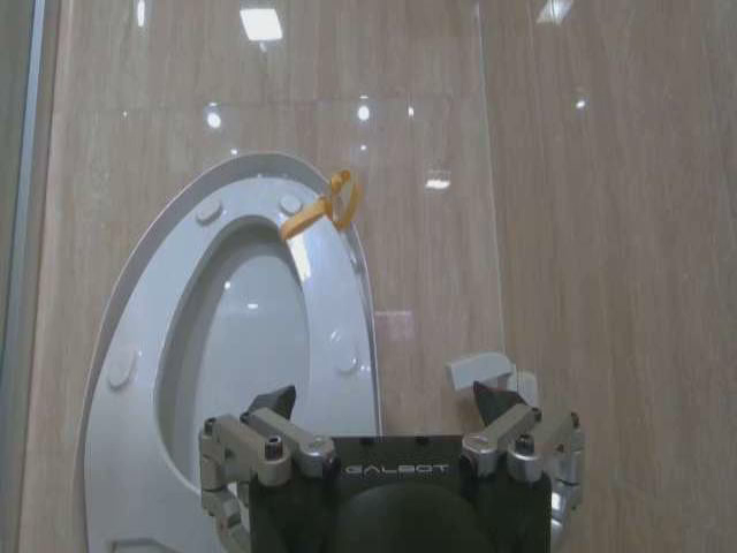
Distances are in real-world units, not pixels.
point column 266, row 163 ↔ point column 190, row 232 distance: 0.158 m
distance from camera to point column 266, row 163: 0.651 m
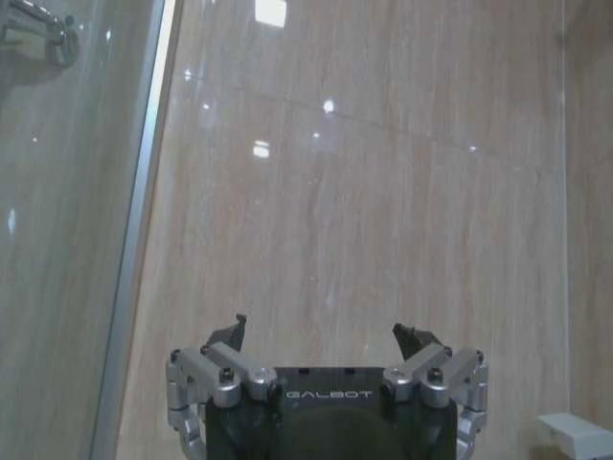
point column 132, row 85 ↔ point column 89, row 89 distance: 0.090 m
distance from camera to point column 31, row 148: 0.617 m
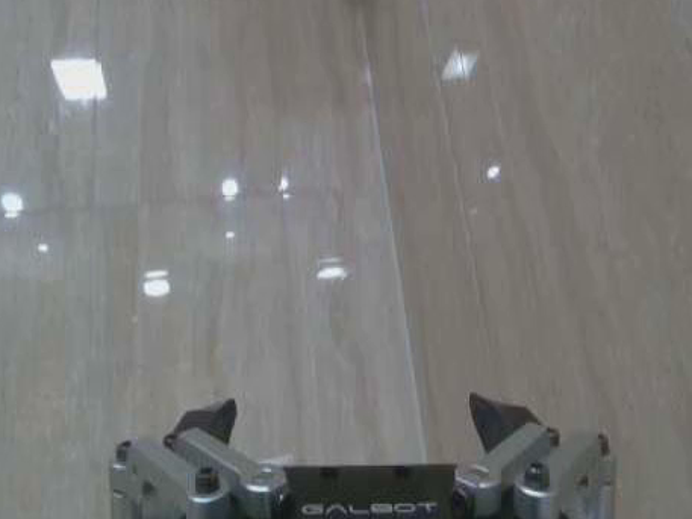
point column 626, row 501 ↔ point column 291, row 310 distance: 0.504 m
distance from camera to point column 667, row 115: 0.319 m
